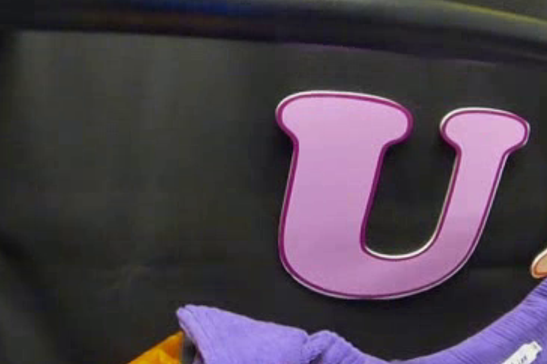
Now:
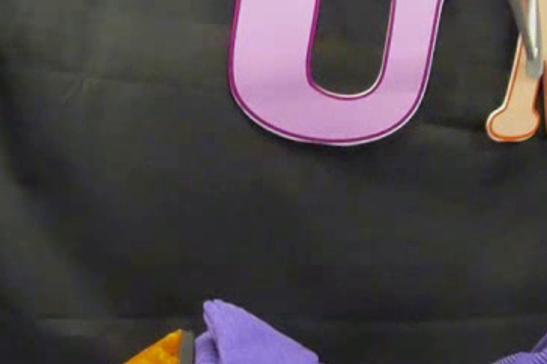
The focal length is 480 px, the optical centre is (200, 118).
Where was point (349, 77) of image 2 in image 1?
[402, 237]
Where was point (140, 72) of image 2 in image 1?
[187, 256]
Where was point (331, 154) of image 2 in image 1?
[377, 306]
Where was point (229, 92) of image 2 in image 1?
[278, 261]
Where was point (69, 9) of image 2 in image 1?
[104, 192]
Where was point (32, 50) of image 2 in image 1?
[66, 238]
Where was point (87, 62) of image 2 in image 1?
[129, 249]
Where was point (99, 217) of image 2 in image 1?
out of view
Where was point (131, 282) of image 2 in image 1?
out of view
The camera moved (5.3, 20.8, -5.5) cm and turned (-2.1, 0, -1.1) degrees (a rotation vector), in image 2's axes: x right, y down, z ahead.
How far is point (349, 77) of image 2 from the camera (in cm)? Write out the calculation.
Match in image 1: (402, 237)
Lens distortion: too large to triangulate
Estimated depth ≈ 58.0 cm
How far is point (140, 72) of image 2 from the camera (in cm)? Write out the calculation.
Match in image 1: (187, 256)
Lens distortion: too large to triangulate
Estimated depth ≈ 55.4 cm
